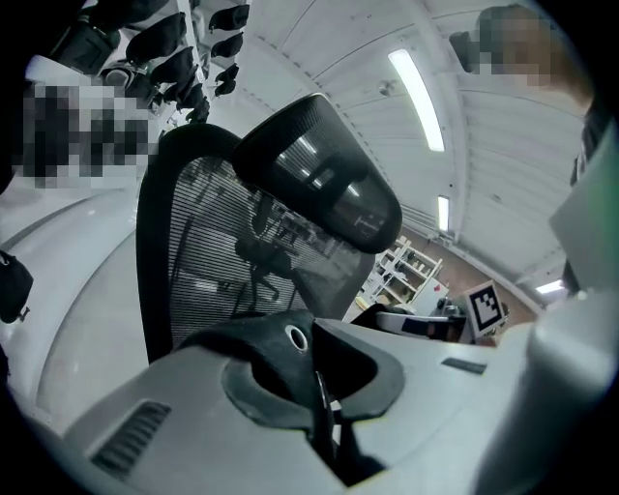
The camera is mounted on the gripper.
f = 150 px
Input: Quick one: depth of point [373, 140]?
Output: 237.5 centimetres
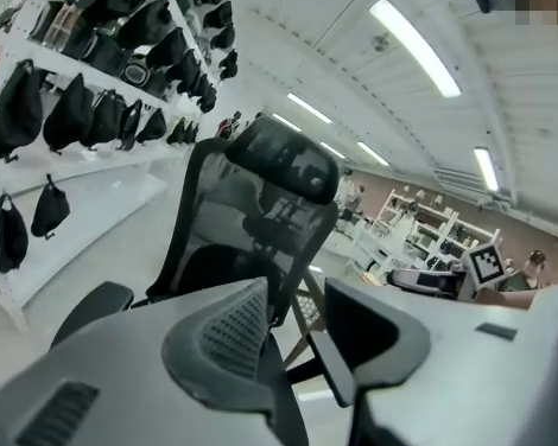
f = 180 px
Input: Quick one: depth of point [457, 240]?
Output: 271.5 centimetres
